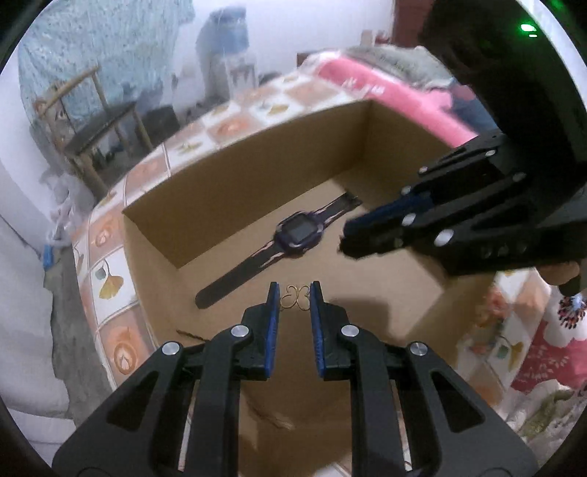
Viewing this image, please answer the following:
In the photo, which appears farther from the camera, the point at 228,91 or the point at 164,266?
the point at 228,91

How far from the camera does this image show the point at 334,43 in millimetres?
1623

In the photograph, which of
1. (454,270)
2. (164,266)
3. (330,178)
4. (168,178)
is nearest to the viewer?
(454,270)

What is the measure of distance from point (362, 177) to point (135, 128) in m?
1.503

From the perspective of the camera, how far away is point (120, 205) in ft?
0.981

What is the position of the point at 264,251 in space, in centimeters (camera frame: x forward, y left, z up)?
(24.0, 3.3, -1.9)

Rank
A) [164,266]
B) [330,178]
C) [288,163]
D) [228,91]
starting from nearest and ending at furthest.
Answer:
1. [164,266]
2. [288,163]
3. [330,178]
4. [228,91]

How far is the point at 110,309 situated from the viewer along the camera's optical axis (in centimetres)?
20.5

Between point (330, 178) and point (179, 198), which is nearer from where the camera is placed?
point (179, 198)

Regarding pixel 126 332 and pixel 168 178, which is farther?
pixel 126 332

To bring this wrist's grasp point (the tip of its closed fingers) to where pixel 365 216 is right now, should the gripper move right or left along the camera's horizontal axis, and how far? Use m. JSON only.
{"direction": "right", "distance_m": 0.043}

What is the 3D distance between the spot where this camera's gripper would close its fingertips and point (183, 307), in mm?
108

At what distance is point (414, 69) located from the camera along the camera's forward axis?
455 mm

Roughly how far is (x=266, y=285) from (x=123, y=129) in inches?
59.72

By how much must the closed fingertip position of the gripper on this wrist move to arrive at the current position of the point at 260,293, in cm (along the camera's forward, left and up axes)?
(9.2, 3.6, -2.7)

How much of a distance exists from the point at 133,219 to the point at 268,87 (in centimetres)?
46.7

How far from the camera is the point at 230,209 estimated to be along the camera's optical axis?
0.230m

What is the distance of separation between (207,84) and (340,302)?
185.3 cm

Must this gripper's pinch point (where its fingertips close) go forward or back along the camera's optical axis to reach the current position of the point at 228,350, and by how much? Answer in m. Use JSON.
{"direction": "back", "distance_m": 0.063}

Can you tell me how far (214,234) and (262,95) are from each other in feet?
1.245

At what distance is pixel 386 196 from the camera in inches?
11.32

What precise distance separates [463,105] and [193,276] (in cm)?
64.7

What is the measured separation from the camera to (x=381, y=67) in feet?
1.599

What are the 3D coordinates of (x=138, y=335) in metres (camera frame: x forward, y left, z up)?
(0.192, 0.179, -0.118)

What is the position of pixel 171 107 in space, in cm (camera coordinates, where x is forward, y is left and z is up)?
(108.8, 77.2, 78.3)

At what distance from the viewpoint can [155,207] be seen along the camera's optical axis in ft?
0.549

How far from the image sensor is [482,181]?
0.099m
